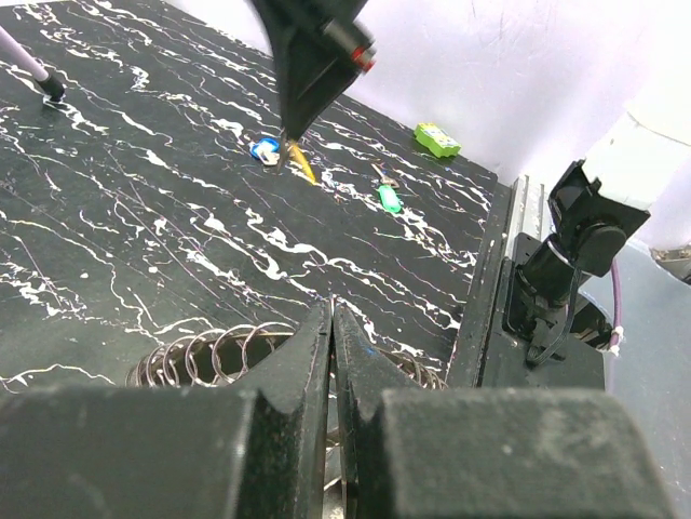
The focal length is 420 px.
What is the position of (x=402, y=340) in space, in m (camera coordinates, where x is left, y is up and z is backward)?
(-0.058, -0.069, -0.379)

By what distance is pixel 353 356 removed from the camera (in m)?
0.10

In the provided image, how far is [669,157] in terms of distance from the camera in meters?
0.35

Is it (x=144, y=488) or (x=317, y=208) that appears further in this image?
(x=317, y=208)

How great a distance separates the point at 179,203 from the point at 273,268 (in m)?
0.11

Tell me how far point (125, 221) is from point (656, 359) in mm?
591

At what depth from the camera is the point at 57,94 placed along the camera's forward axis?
0.45 meters

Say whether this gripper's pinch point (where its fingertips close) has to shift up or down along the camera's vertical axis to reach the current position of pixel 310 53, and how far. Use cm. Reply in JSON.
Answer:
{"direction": "up", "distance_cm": 17.8}

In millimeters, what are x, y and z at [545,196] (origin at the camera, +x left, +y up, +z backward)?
(-346, 111, -699)

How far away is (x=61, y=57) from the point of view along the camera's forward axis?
516 mm

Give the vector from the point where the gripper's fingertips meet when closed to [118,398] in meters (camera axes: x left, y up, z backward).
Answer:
(0.016, 0.007, 0.116)

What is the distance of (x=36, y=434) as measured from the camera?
0.103 feet

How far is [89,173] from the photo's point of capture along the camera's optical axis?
1.295 feet

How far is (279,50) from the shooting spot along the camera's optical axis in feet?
1.05

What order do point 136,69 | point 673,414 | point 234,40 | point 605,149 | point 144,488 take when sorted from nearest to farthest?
point 144,488, point 605,149, point 673,414, point 136,69, point 234,40

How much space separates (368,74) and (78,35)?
16.99 inches

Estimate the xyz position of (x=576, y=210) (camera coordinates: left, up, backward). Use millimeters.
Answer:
(-233, 51, -410)

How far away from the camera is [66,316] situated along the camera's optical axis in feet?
0.96

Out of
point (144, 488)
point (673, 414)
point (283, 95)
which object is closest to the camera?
point (144, 488)

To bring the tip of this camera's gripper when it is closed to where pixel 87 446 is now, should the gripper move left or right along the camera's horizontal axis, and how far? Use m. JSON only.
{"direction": "left", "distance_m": 0.017}

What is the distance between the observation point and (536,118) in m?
0.66

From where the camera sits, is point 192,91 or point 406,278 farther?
point 192,91

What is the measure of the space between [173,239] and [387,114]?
1.567ft

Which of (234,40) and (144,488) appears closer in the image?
(144,488)

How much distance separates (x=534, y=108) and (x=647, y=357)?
390mm

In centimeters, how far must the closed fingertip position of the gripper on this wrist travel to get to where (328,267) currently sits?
26.5

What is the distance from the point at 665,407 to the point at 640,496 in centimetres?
53.4
